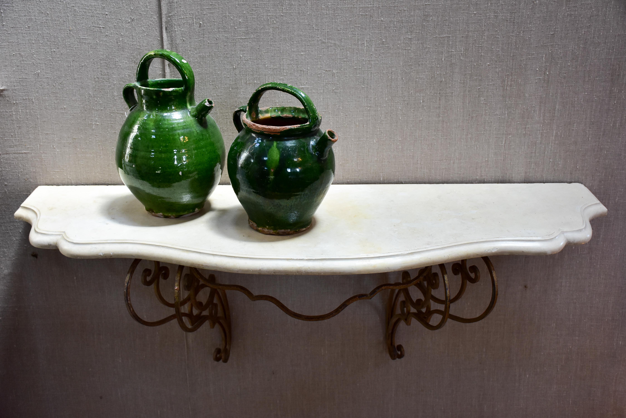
Query: Would you say point column 585, row 11 is behind the arched loop handle located at column 285, row 89, depth-wise, from the camera's view?
[a] Yes [b] No
Result: [a] Yes
Query: What is the distance between the camera and the green glazed jug located at column 169, row 142?
[a] 126 centimetres [b] 71 centimetres [c] 39 centimetres [d] 22 centimetres
Result: [a] 126 centimetres
Query: How far does the camera sit from the wrought iron bracket located at column 394, row 304?
[a] 291 centimetres [b] 532 centimetres [c] 159 centimetres [d] 87 centimetres
Result: [c] 159 centimetres
Query: Depth estimate for point column 38, row 143, please.
[a] 149 centimetres [b] 78 centimetres
Result: [a] 149 centimetres
Query: does the camera sit more than 200 centimetres from point column 322, row 290
[a] No [b] Yes
Result: [a] No
Query: What's the range from the camera to point column 71, row 176?
[a] 82 centimetres [b] 151 centimetres
Result: [b] 151 centimetres
